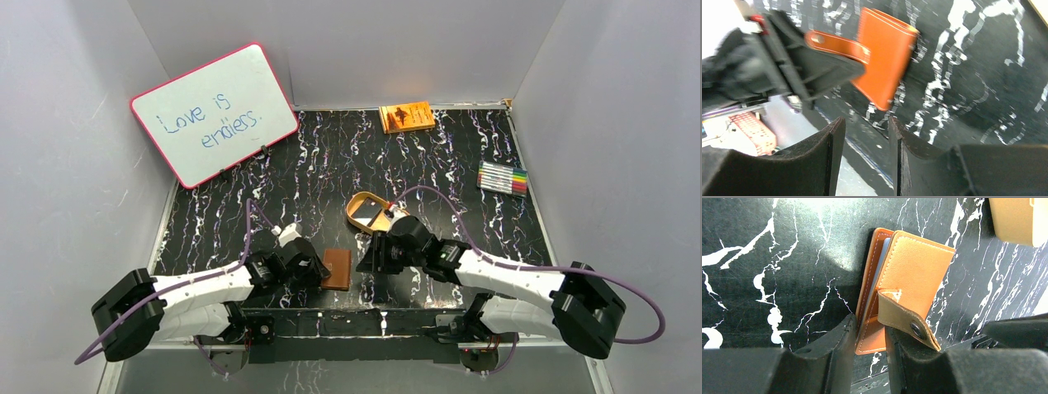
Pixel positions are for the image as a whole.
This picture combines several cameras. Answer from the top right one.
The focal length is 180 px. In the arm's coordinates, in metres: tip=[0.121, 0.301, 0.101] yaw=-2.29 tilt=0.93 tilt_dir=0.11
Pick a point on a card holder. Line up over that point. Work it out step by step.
Card holder: at (886, 57)
Going straight down, the gripper lands at: (919, 98)
Error right in the image ≈ -0.032 m
Error up in the image ≈ 0.047 m
Image right, in the arm's axes = (cos(yaw), sin(yaw)) = (cos(-2.29), sin(-2.29)) = (-0.659, -0.752)
Image up, in the arm's axes = (-sin(yaw), cos(yaw)) = (0.752, -0.659)
Move = error right · image right + error up · image up = -0.032 · (-0.659, -0.752) + 0.047 · (0.752, -0.659) = (0.056, -0.007) m
Goal = tip + move = (0.121, 0.301) + (0.056, -0.007) = (0.177, 0.294) m
Distance to move = √(0.056² + (-0.007)²) = 0.056 m
Lined up before the move (within 0.02 m)? 0.056 ≥ 0.02, so no
